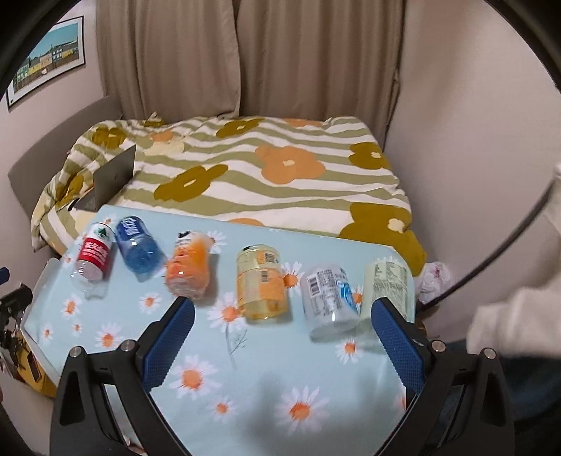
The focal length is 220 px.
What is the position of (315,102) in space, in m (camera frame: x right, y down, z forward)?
(0.229, -0.908, 1.221)

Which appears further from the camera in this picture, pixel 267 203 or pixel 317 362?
pixel 267 203

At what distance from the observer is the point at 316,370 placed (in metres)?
0.223

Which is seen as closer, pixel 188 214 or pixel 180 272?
pixel 180 272

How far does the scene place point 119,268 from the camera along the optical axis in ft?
0.995

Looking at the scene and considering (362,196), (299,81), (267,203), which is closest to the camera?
(362,196)

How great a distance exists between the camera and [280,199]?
68.6 cm

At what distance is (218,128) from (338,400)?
132.4 centimetres

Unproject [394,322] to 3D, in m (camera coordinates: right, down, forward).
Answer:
(0.052, 0.039, 0.084)

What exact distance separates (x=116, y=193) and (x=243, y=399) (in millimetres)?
1004

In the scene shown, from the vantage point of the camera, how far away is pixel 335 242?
1.168 feet

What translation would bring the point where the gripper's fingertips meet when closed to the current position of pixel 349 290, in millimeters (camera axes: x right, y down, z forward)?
(79, 23, 109)

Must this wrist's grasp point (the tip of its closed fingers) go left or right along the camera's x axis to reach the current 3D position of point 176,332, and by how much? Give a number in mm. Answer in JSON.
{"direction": "left", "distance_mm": 51}

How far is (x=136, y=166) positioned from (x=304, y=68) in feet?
3.727

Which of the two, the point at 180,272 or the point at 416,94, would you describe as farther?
the point at 416,94

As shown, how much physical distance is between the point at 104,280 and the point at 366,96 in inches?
61.63

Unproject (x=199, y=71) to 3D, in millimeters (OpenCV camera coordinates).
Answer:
(-539, -1102, 1026)

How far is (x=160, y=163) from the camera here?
2.888 feet

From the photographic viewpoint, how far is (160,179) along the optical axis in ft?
2.634

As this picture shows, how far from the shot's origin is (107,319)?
24.2 centimetres

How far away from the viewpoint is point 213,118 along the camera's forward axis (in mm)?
1210

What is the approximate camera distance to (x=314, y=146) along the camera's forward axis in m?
0.949

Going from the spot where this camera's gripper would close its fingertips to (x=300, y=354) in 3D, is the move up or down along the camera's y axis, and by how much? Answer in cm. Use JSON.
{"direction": "down", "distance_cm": 10.5}

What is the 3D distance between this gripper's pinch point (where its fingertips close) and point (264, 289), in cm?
10.9

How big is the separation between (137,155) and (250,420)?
1.213 m

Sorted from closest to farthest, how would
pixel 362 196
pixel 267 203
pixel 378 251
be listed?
pixel 378 251 → pixel 362 196 → pixel 267 203

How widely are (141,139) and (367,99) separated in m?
1.429
